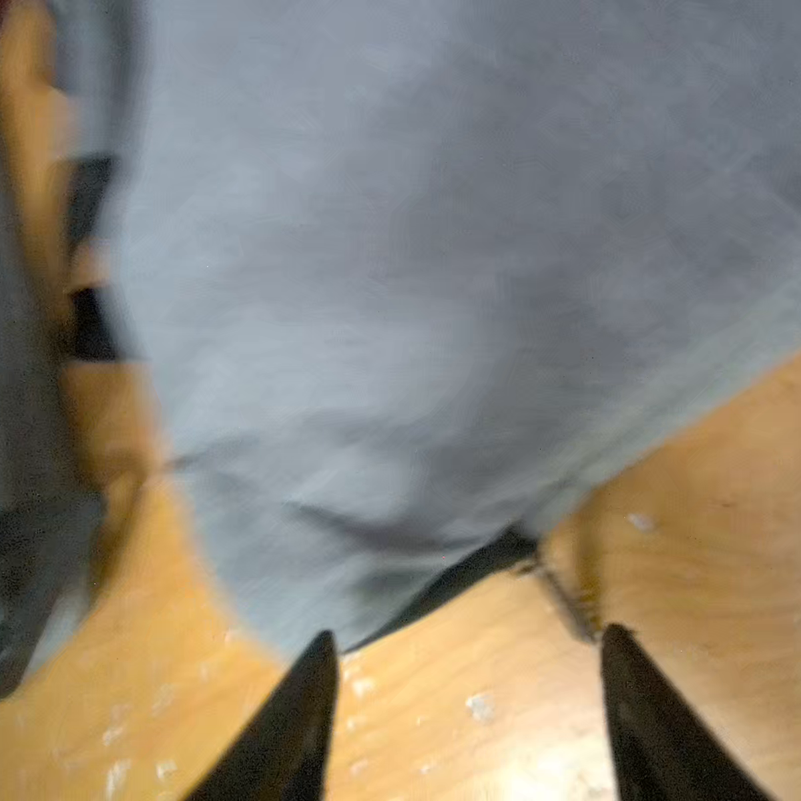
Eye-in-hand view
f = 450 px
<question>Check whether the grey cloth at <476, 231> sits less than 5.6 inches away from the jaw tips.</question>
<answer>Yes.</answer>
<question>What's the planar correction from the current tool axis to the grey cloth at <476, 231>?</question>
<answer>0.2 inches right / 2.9 inches up.</answer>
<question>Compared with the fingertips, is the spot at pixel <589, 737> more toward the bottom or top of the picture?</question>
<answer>Bottom.</answer>
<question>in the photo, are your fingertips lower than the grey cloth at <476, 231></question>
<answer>Yes.</answer>
